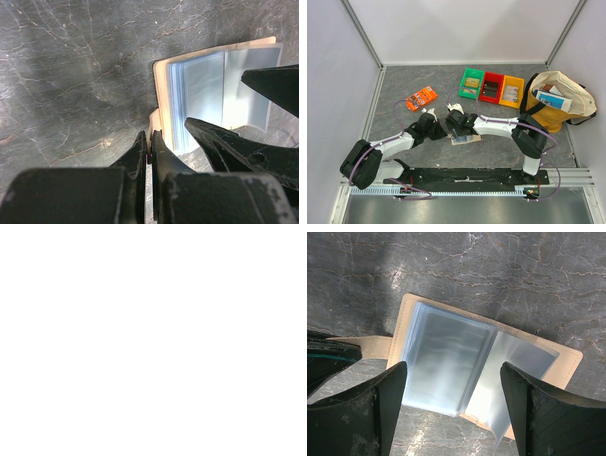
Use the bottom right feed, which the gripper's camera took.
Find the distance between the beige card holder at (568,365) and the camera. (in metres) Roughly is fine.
0.18 m
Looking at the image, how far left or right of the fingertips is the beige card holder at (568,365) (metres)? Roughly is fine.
0.11 m right
